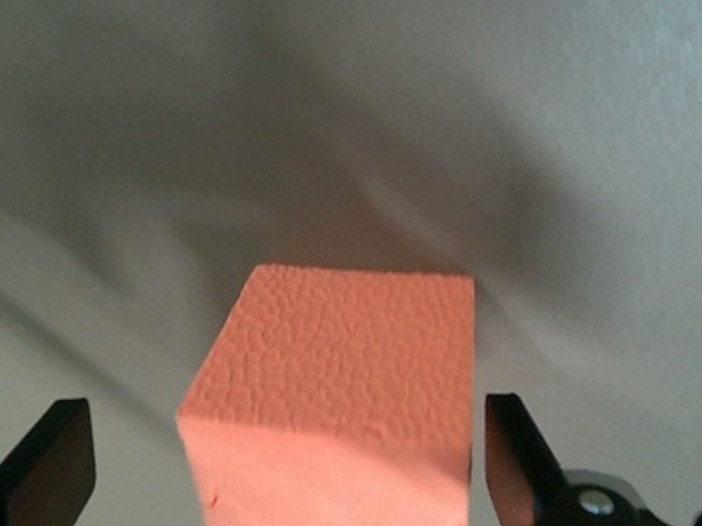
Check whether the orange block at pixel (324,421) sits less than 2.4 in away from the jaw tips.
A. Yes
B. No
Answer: A
